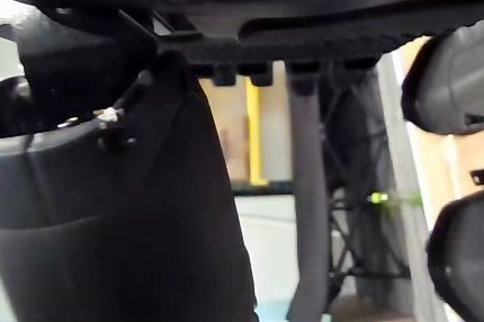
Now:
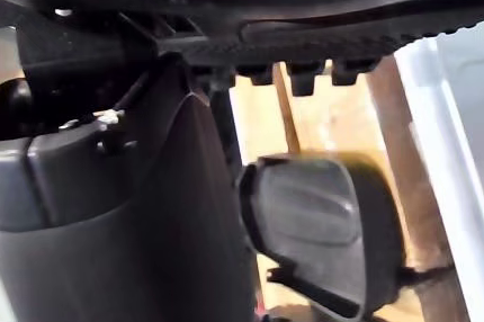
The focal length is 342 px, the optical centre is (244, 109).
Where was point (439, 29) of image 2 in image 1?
on the gripper
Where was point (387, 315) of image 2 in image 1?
out of view
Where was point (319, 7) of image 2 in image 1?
on the gripper
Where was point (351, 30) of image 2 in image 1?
on the gripper
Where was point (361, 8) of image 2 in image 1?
on the gripper
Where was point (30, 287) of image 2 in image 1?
on the gripper
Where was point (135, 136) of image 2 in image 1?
on the gripper
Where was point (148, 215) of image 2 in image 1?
on the gripper
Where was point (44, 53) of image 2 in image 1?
on the gripper
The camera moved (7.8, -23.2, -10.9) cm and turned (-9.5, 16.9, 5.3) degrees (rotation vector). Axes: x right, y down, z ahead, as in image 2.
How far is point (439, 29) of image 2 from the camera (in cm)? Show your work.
In image 1: it moves with the camera, so can't triangulate
Depth by eye ≈ 7.3 cm
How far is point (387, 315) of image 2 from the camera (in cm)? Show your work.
In image 1: out of view, so can't triangulate
Depth by eye ≈ 30.0 cm
